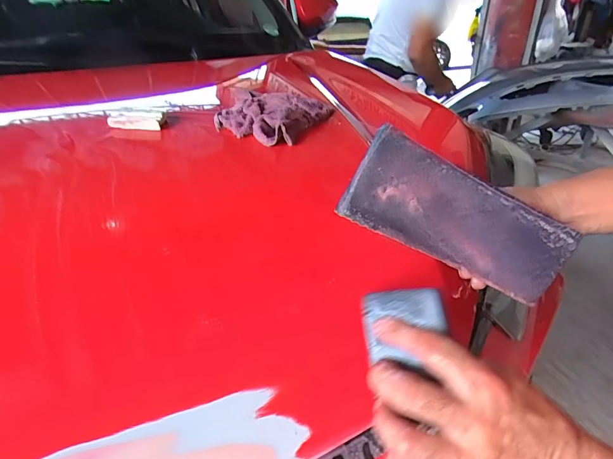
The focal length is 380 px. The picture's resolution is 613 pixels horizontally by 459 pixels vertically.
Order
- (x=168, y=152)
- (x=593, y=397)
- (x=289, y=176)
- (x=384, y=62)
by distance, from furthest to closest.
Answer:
(x=384, y=62) → (x=593, y=397) → (x=289, y=176) → (x=168, y=152)

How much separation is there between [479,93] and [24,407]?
2.199 metres

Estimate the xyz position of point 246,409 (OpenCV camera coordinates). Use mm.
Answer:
(-46, 136, 288)

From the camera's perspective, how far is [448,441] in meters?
0.255

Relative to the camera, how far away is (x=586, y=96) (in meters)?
1.630

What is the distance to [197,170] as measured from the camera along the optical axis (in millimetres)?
478

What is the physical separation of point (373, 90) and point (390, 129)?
109.5cm

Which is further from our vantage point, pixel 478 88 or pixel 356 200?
pixel 478 88

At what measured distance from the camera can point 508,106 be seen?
1.796 m

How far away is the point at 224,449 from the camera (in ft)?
0.904

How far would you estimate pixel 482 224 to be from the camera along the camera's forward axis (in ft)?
1.156

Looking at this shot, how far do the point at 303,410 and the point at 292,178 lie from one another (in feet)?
1.037

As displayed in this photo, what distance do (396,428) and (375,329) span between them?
7.5 cm

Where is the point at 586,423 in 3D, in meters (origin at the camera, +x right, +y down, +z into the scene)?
(0.830, 0.576, 1.132)

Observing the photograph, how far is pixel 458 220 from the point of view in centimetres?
35.0

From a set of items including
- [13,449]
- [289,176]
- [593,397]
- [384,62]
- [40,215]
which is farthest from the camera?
[384,62]

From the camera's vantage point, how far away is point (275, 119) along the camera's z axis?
52.8cm

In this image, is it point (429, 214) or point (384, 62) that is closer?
point (429, 214)

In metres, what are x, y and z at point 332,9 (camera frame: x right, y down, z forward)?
(0.113, -0.953, 1.647)

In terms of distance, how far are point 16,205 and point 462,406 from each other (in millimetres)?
440

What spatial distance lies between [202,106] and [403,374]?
1.515 meters

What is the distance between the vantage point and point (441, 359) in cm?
27.4
